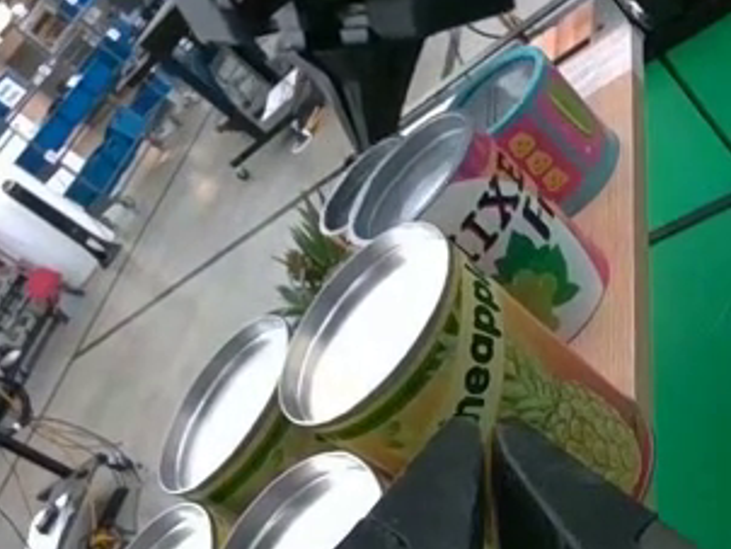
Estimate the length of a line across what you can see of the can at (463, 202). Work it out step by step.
Real size ≈ 9.9 cm
Opposite edges: (385, 163), (608, 274)
Apparent size = √((608 - 385)² + (274 - 163)²) = 249 px
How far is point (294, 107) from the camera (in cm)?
425.6
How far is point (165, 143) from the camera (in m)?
5.044
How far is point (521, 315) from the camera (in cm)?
22.3
